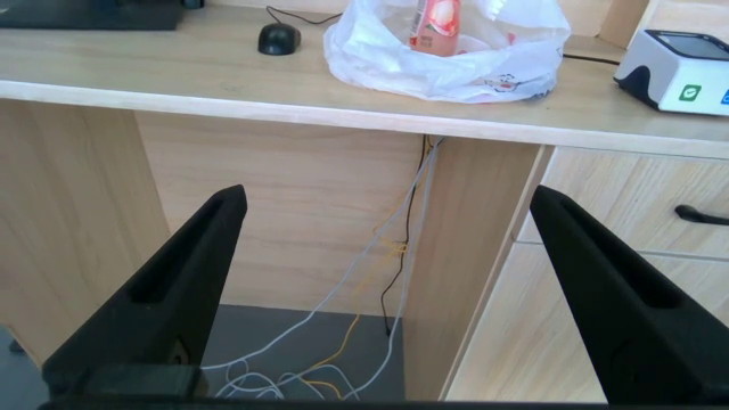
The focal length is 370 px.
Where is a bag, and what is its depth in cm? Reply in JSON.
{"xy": [502, 66], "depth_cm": 38.8}
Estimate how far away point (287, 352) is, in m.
1.170
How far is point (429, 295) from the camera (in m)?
0.849
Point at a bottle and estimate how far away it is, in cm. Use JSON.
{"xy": [436, 26], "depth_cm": 49.2}
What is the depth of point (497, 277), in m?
0.506
